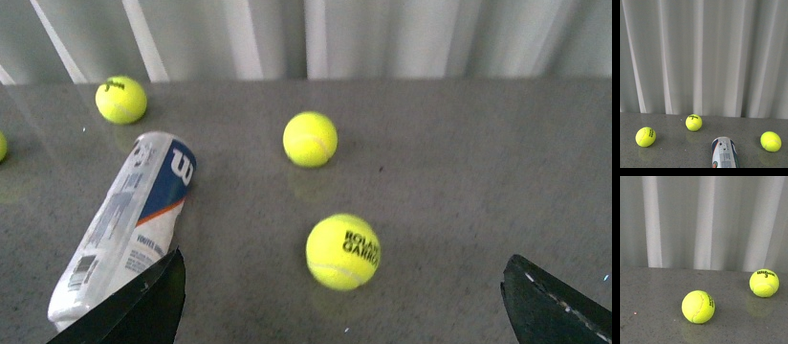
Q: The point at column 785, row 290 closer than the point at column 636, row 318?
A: no
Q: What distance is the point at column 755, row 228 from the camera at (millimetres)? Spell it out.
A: six hundred seventy millimetres
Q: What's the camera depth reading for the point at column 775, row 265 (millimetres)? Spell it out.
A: seven hundred thirty-three millimetres
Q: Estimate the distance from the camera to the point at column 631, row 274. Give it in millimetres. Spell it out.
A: six hundred fifty-two millimetres
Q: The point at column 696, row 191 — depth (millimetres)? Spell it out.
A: six hundred twenty millimetres
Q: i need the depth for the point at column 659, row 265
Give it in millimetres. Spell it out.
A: six hundred ninety-six millimetres
